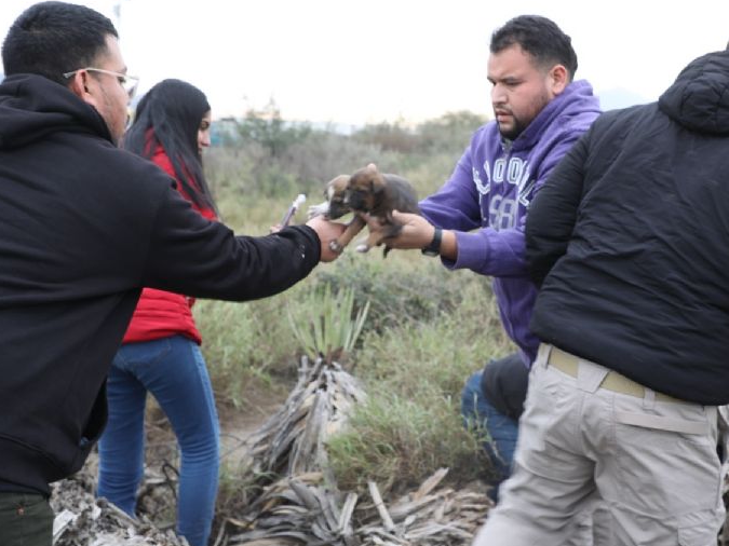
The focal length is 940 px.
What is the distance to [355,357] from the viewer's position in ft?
20.5

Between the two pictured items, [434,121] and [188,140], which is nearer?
[188,140]

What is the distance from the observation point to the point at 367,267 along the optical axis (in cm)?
784

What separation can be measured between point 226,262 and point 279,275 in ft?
0.73

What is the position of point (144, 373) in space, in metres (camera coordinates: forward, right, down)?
(3.63, -0.84, 0.39)

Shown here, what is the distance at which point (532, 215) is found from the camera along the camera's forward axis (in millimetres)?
2856

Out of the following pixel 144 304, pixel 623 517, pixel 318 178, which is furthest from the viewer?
pixel 318 178

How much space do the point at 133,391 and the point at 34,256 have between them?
5.99 ft

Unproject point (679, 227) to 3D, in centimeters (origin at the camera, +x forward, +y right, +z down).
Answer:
(242, 82, -12)

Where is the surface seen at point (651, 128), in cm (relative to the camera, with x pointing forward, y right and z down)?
(255, 79, -40)

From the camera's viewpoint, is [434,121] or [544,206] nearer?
[544,206]

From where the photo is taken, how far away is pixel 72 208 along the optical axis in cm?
220

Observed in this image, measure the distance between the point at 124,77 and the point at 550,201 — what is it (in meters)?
1.26

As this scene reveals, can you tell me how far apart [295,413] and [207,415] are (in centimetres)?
118

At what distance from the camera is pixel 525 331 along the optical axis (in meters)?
3.16

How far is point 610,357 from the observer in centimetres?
247

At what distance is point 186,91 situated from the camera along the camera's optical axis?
12.3 feet

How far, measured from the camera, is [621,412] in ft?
8.15

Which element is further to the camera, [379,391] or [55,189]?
[379,391]

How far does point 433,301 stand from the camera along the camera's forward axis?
7431 millimetres

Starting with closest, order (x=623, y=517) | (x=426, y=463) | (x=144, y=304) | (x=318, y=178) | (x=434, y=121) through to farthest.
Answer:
(x=623, y=517) → (x=144, y=304) → (x=426, y=463) → (x=318, y=178) → (x=434, y=121)

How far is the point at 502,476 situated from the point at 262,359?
280cm

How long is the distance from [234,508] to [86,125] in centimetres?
272
